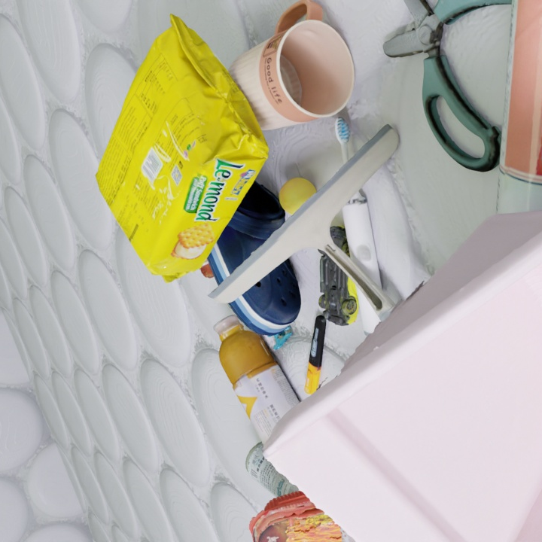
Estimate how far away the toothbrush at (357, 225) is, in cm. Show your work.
Edges: (341, 117), (374, 330)
Physical span across the line of sight ≈ 21.2 cm
Apparent span = √((374 − 341)² + (330 − 117)²) = 216 px
Focal length ≈ 690 px
Depth = focal length × physical span ÷ apparent span = 690 × 21.2 ÷ 216 = 67.7 cm
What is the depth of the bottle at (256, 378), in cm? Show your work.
Edges: (224, 317), (280, 419)
Physical span across the line of sight ≈ 15.4 cm
Apparent span = √((280 − 224)² + (419 − 317)²) = 116 px
Depth = focal length × physical span ÷ apparent span = 690 × 15.4 ÷ 116 = 91.6 cm
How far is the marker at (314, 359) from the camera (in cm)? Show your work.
Edges: (321, 314), (310, 395)
Physical span across the line of sight ≈ 9.8 cm
Apparent span = √((321 − 310)² + (395 − 314)²) = 82 px
Depth = focal length × physical span ÷ apparent span = 690 × 9.8 ÷ 82 = 82.5 cm
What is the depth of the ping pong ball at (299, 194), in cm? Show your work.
Edges: (281, 206), (308, 180)
Physical span across the line of sight ≈ 4.0 cm
Apparent span = √((308 − 281)² + (206 − 180)²) = 37 px
Depth = focal length × physical span ÷ apparent span = 690 × 4.0 ÷ 37 = 74.6 cm
